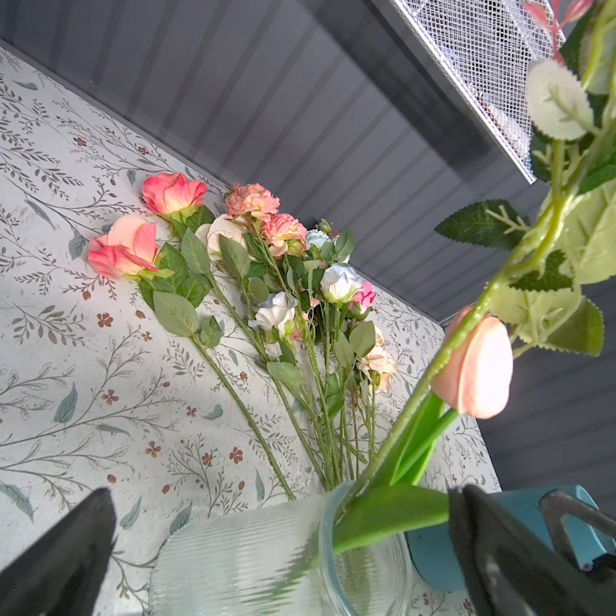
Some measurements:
Measure the gap from the fingertips to the stem @ x=254, y=428. I need it in meters. 0.331 m
Does the end effector need a leftward or rightward shift to align with the vase @ x=254, y=561? left
